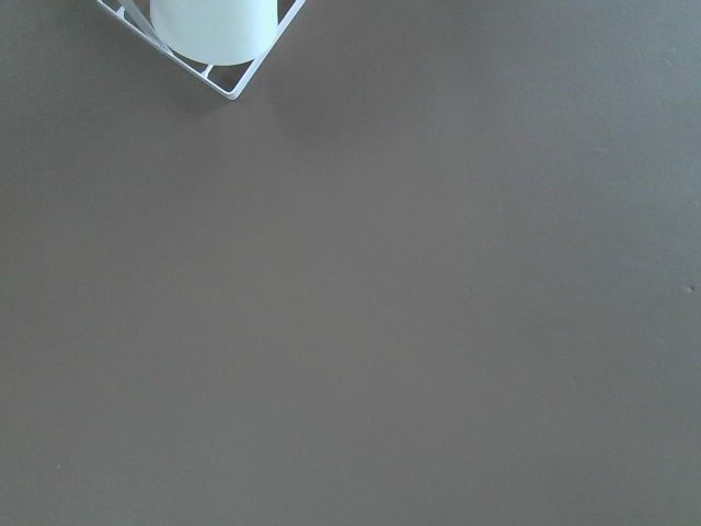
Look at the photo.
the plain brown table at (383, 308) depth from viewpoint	41 cm
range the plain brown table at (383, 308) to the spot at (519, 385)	13 cm
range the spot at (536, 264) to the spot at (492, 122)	12 cm
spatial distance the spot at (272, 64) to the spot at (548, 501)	42 cm
